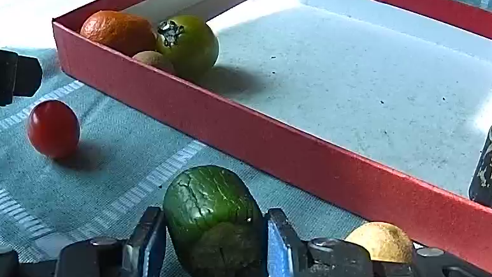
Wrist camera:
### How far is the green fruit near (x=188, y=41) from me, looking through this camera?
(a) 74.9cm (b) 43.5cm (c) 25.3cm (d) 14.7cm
c

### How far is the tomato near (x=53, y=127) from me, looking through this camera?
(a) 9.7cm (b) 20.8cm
b

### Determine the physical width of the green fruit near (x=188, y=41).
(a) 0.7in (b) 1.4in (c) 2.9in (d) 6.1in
b

